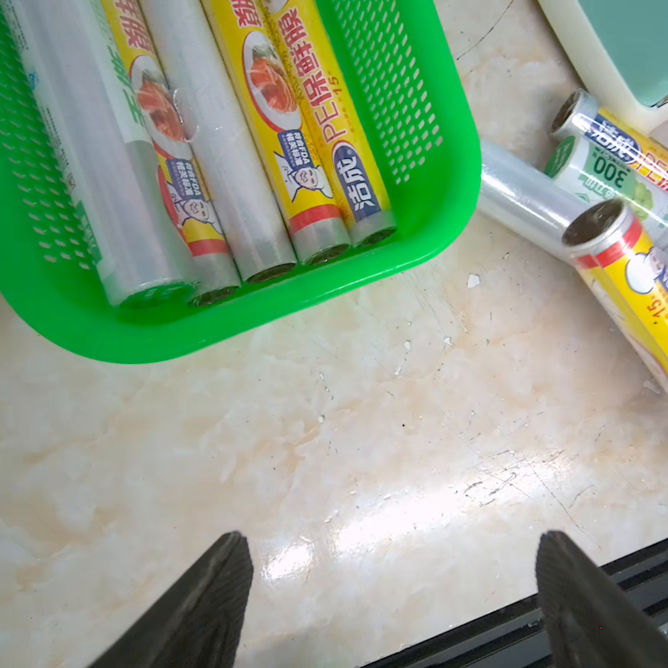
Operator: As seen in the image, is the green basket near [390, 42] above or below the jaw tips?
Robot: Above.
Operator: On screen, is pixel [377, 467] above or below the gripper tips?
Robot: Above.
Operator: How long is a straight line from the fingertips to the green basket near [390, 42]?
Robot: 293 mm.
